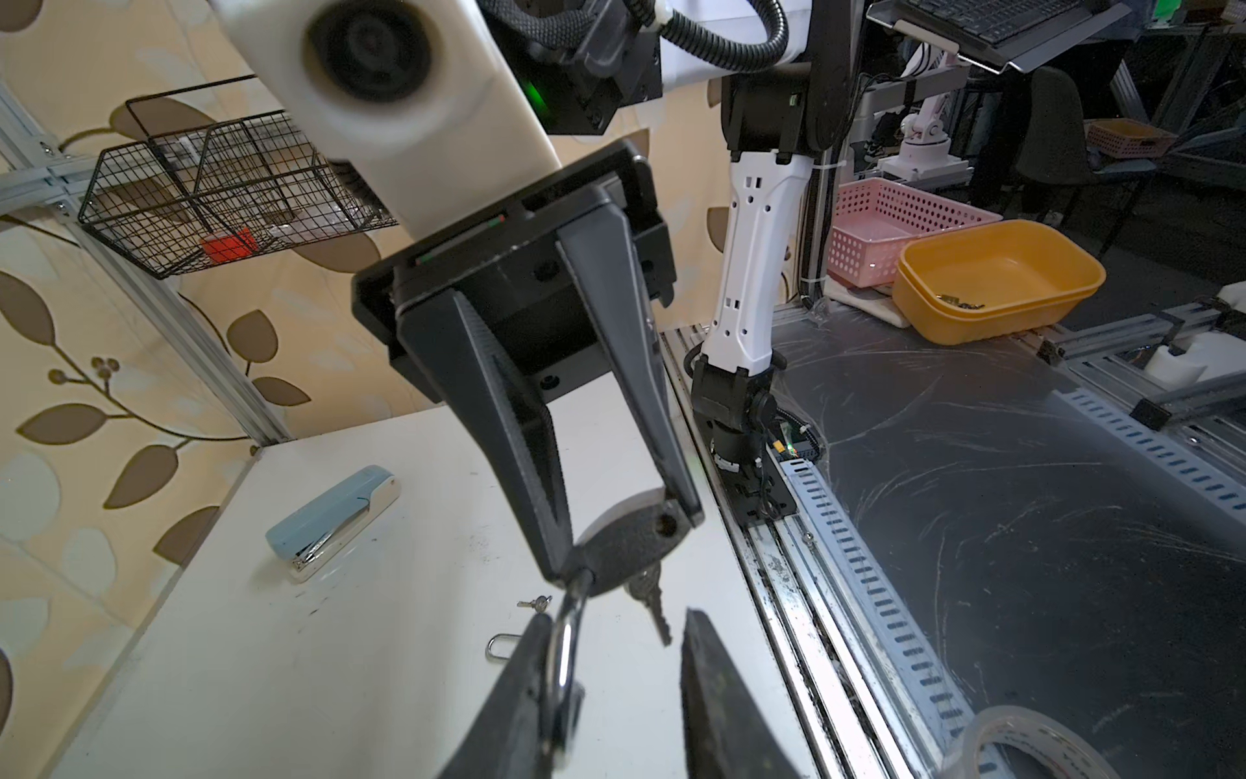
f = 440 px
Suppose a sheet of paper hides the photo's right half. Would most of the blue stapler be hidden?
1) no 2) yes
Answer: 1
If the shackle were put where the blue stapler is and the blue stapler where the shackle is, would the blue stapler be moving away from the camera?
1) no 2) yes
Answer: 1
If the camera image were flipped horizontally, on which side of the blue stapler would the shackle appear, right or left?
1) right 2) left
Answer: 2
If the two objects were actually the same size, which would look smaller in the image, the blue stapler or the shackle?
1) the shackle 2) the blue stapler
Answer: 2
